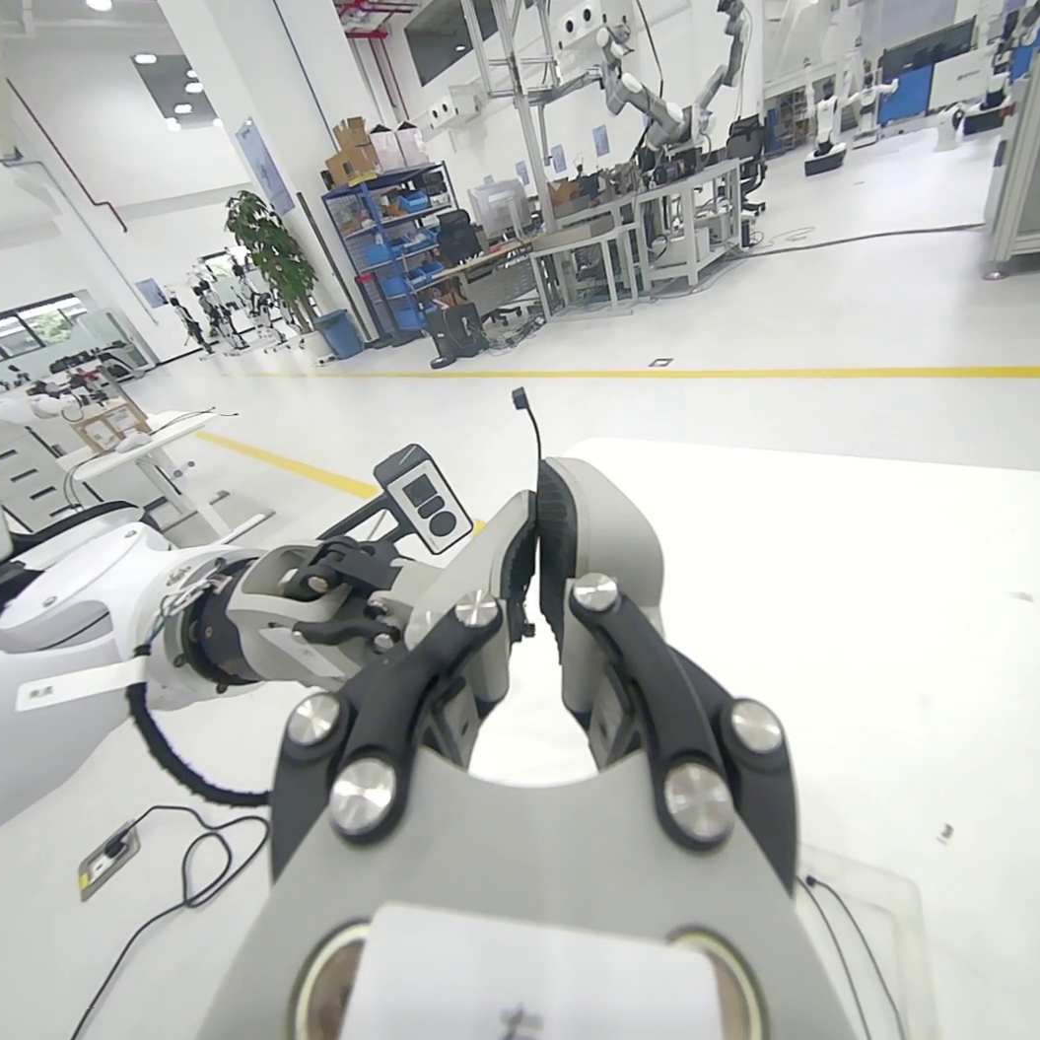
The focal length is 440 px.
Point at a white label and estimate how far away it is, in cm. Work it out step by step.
Pixel: (438, 974)
Endpoints: (358, 972), (713, 972)
Span in pixels = 713 − 358 = 355 px
Actual span ≈ 3.6 cm
Depth = focal length × actual span / span in pixels = 440 × 3.6 / 355 = 4.5 cm
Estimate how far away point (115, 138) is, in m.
5.07
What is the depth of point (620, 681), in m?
0.08
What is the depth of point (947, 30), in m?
4.04
